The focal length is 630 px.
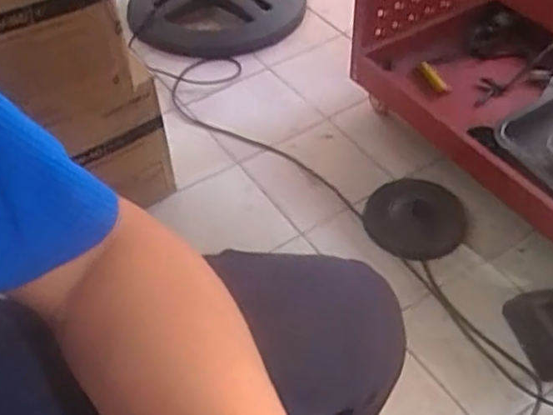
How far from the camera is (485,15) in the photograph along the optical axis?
3.629 feet

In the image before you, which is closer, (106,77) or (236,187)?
(106,77)

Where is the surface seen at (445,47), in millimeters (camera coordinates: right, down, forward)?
(301, -285, 1131)

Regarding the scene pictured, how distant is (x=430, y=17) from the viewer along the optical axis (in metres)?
1.12

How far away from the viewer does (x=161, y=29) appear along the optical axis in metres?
1.33

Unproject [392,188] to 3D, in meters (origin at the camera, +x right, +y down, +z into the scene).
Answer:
(0.187, -0.030, 1.025)

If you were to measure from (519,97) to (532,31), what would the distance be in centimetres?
12.7

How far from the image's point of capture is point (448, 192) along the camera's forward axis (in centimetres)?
103.7

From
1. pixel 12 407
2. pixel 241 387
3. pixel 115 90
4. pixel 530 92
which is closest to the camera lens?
pixel 241 387

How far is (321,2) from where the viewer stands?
4.404 ft

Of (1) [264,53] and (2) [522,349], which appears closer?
(2) [522,349]

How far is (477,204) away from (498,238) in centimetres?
6.1

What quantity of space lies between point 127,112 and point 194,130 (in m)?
0.27

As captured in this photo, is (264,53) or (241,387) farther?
(264,53)

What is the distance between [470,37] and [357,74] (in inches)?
8.53

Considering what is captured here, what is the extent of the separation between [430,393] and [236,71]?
69.5cm

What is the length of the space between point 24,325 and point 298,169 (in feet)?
2.45

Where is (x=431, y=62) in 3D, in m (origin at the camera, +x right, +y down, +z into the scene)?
(0.277, -0.258, 1.135)

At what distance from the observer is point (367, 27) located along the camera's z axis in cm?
104.0

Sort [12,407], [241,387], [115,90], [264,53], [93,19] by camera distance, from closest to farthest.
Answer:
[241,387]
[12,407]
[93,19]
[115,90]
[264,53]

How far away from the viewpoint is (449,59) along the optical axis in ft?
3.71

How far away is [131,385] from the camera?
0.973ft

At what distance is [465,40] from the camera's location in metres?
1.13
